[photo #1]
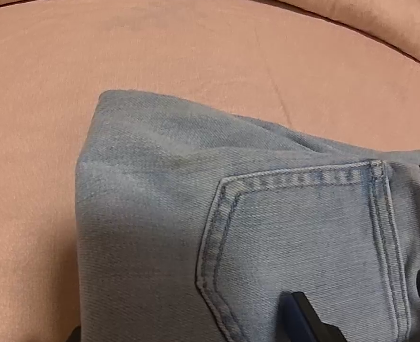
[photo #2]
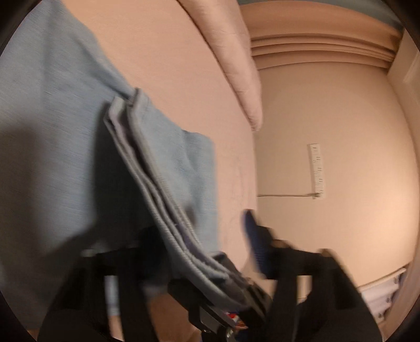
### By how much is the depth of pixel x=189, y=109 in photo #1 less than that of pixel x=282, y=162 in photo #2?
0.972m.

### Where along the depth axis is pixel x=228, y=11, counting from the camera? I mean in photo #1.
0.257m.

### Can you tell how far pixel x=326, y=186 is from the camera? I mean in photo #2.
0.966m.

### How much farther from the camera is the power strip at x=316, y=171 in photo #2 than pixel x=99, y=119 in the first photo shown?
0.883m.

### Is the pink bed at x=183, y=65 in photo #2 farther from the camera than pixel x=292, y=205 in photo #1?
Yep.

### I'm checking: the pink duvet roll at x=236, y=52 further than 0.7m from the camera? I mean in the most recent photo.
Nope.

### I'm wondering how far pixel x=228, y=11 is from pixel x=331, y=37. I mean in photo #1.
0.112m.

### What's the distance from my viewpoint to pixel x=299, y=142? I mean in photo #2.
1.068m.

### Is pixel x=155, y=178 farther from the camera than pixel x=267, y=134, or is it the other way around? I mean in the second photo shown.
Pixel x=267, y=134.

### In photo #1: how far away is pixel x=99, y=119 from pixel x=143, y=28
0.132m.

